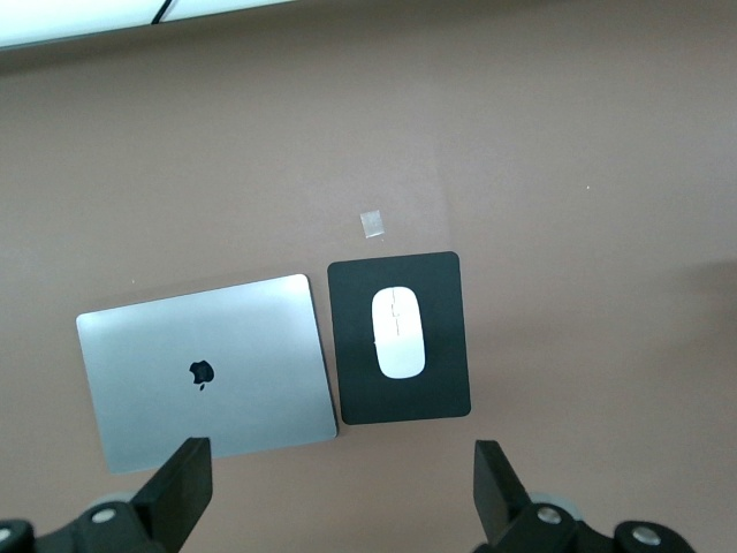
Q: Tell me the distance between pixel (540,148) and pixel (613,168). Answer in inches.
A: 3.6
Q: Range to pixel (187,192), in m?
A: 0.560
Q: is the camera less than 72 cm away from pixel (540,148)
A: Yep.
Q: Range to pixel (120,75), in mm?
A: 554
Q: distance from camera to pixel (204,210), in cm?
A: 56.0
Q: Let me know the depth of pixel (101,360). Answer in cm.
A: 56.4
